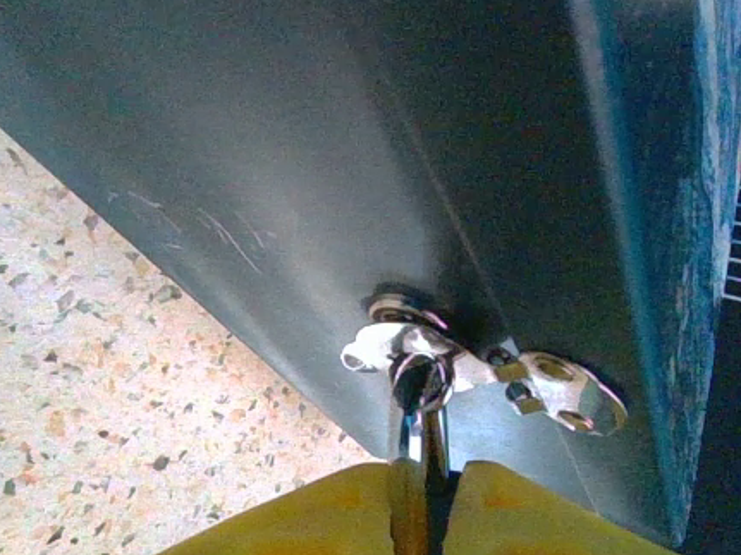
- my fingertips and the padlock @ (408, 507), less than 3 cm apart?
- yes
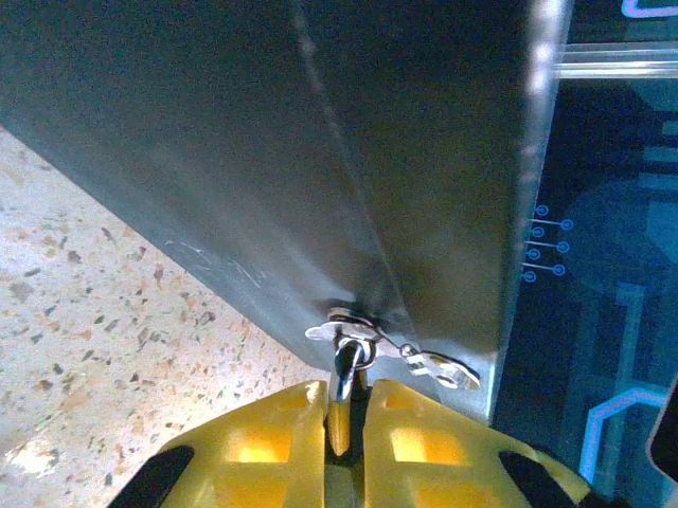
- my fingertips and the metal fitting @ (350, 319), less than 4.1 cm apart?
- yes
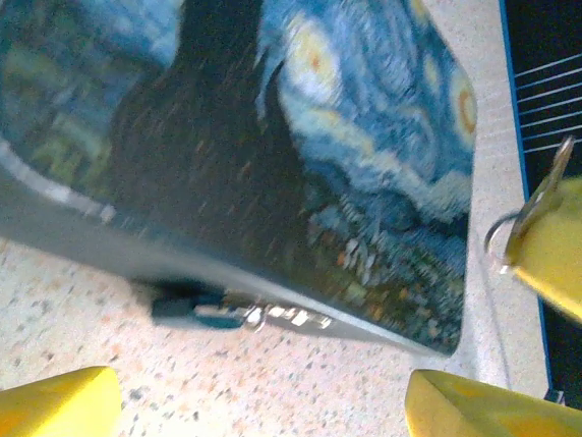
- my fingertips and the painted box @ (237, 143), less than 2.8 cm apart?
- no
